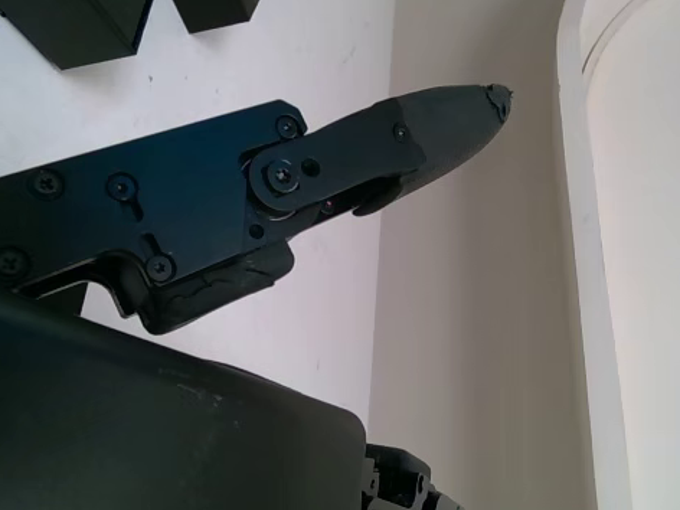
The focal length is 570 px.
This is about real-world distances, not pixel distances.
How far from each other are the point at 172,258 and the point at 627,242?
0.695m

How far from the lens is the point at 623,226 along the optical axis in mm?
682

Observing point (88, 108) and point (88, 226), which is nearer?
point (88, 226)

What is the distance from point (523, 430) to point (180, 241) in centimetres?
61.1

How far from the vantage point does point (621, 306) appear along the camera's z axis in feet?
2.116

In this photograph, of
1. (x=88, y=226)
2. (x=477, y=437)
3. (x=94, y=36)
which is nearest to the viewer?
(x=88, y=226)

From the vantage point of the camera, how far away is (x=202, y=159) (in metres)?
0.086

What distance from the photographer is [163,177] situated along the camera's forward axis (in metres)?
0.082

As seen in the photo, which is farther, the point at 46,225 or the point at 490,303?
the point at 490,303

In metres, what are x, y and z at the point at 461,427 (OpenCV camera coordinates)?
(0.137, 0.194, 0.633)

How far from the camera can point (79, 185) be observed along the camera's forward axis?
0.075 metres

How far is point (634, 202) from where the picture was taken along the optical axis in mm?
692

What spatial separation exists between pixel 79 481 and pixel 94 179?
0.131ft

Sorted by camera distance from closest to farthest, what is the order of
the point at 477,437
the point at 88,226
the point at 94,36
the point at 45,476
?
the point at 45,476, the point at 88,226, the point at 94,36, the point at 477,437

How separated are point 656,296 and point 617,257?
60mm

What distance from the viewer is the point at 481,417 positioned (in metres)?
0.632

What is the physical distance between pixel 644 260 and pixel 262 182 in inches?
26.73

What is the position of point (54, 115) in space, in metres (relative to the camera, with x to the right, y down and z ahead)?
(-0.120, -0.058, 0.235)

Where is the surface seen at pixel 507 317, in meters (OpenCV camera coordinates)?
(0.197, 0.074, 0.669)

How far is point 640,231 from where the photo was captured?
676 mm

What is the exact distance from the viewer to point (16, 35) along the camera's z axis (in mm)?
219
